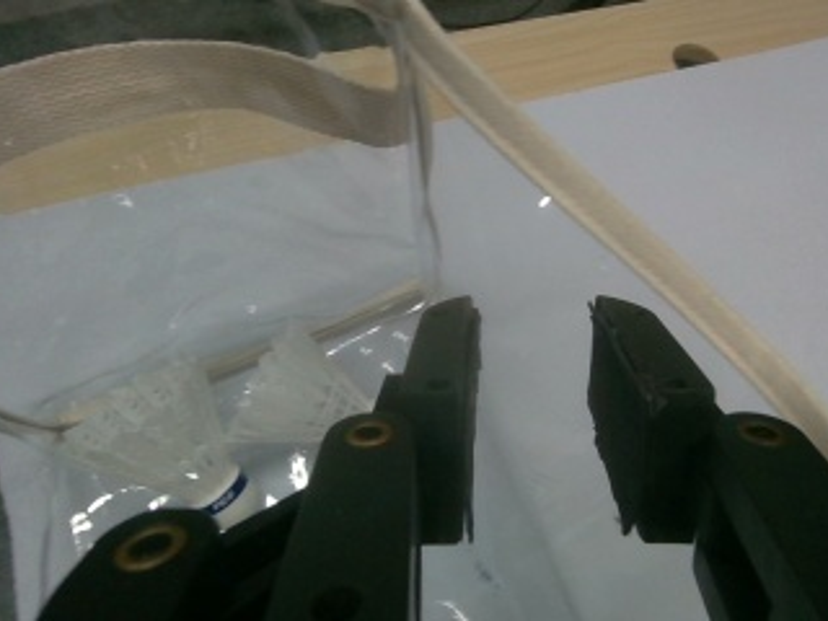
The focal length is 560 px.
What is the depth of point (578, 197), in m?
0.143
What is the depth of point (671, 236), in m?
0.392
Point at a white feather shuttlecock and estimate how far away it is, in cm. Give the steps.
Position in the image: (301, 394)
Edges: (249, 441), (333, 364)
Size in pixels = sqrt((333 - 249)**2 + (441 - 364)**2) = 114 px
True size ~ 5.7 cm
Depth = focal length * true size / size in pixels = 560 * 5.7 / 114 = 28.0 cm
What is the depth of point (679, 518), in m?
0.079
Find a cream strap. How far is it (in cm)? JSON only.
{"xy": [511, 130], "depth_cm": 13.5}
